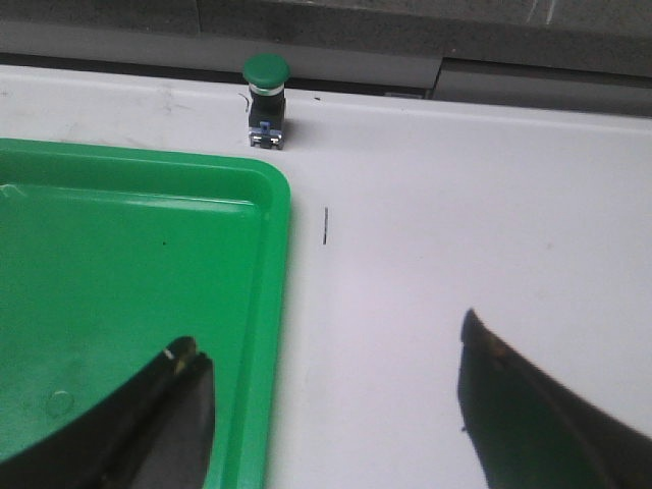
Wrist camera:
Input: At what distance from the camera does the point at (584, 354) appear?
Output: It's 364 mm away.
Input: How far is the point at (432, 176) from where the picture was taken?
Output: Around 455 mm.
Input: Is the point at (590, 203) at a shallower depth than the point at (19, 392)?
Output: No
